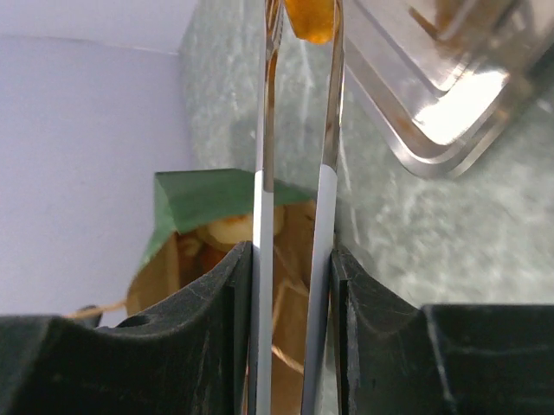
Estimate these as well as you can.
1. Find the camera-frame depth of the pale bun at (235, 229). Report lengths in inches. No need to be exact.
Estimated at 13 in.
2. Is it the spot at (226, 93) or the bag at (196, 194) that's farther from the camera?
The farther one is the spot at (226, 93).
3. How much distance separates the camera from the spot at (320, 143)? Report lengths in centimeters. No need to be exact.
34 cm.
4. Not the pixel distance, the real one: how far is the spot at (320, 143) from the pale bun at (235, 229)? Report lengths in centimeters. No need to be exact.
Close to 11 cm.
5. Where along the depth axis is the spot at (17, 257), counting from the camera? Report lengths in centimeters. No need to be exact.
67 cm.
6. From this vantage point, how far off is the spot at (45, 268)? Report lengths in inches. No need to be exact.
The camera is 27 in from the spot at (45, 268).
